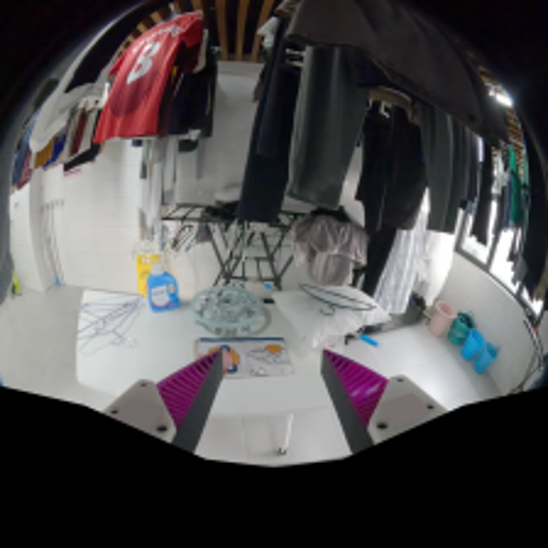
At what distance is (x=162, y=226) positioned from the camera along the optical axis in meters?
1.294

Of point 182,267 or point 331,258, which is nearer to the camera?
point 331,258

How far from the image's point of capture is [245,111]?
143.8 cm

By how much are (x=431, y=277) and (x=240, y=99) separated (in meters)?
2.709

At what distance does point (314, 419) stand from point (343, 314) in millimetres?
921

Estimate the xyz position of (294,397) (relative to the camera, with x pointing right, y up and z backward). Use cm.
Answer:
(6.7, -40.4, -61.1)

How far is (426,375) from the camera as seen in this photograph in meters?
1.577

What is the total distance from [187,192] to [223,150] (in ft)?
1.595

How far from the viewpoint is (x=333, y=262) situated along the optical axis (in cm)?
153.2

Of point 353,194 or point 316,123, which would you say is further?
point 353,194

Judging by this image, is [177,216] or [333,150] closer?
[333,150]

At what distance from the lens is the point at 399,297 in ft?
6.378

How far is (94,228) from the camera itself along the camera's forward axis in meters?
1.617

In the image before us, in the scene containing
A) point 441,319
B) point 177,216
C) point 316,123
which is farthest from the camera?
point 441,319

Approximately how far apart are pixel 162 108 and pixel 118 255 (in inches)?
71.84

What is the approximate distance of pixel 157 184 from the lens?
3.539ft

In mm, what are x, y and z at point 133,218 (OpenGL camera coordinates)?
(-1363, 524, -1694)

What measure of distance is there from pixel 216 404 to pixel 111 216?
2056 millimetres

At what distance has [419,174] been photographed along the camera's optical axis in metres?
1.105

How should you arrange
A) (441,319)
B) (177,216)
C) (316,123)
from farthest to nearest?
(441,319)
(177,216)
(316,123)

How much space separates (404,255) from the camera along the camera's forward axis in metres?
1.715

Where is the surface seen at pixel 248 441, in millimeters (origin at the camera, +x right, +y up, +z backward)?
(-163, -1057, -1019)

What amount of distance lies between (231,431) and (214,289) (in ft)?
3.058
